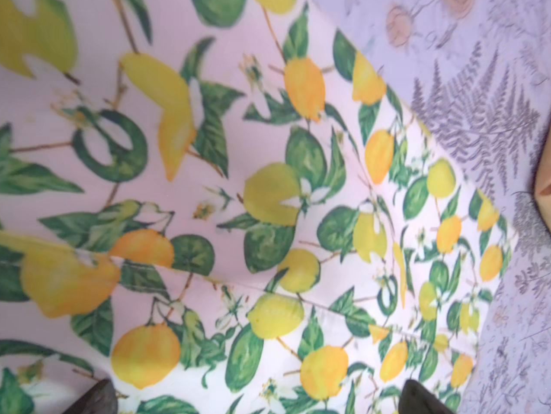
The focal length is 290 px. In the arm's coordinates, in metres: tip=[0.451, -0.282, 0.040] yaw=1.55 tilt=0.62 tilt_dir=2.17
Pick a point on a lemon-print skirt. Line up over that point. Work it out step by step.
Lemon-print skirt: pixel (160, 200)
Where the gripper would land: (233, 355)
Error right in the image: about -0.024 m
Error up in the image: about 0.058 m
Image right, in the arm's axes = (cos(yaw), sin(yaw)) = (cos(1.55), sin(1.55)) = (0.021, 1.000)
Image up, in the arm's axes = (-sin(yaw), cos(yaw)) = (-1.000, 0.021)
Move = error right * image right + error up * image up = -0.024 * (0.021, 1.000) + 0.058 * (-1.000, 0.021) = (-0.059, -0.023) m
Goal = tip + move = (0.451, -0.282) + (-0.059, -0.023) = (0.392, -0.305) m
Length of the move = sqrt((-0.059)^2 + (-0.023)^2) = 0.063 m
Lined up to begin with (within 0.02 m)? 0.063 >= 0.02, so no
